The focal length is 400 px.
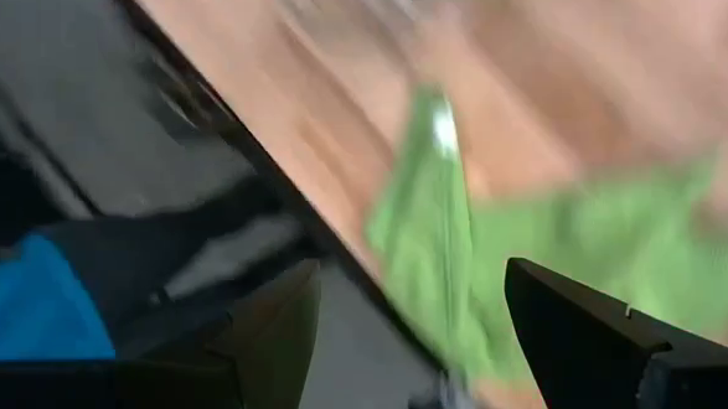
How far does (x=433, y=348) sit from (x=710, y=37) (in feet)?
0.911

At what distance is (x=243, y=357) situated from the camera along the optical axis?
6.1cm

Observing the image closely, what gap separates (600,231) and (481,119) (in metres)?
0.109

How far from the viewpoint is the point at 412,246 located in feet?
1.045

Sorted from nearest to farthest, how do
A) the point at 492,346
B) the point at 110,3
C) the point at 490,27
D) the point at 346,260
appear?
1. the point at 490,27
2. the point at 492,346
3. the point at 346,260
4. the point at 110,3

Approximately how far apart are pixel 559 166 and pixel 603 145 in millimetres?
29

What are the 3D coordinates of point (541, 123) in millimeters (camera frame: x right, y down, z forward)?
(121, -55, 267)

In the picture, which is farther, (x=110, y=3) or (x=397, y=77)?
(x=110, y=3)

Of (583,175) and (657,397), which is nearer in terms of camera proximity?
(657,397)

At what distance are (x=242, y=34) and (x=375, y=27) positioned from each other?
5.04 inches

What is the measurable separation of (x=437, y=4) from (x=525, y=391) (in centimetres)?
30.2

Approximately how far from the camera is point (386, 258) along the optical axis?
0.334 metres

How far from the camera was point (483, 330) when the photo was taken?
30.5cm

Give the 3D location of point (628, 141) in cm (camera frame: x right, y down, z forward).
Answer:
(16.8, -4.0, 24.7)

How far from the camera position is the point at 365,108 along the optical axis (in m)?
0.323

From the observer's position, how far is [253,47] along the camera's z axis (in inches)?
13.99

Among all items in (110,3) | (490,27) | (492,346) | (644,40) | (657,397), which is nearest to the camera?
(657,397)

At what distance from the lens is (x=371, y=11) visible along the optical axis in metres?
0.301

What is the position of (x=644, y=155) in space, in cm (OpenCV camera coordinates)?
(17.7, -3.1, 24.5)

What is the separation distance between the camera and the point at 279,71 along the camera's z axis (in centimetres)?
34.9

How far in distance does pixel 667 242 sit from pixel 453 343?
6.43 inches

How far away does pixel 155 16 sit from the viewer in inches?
15.58
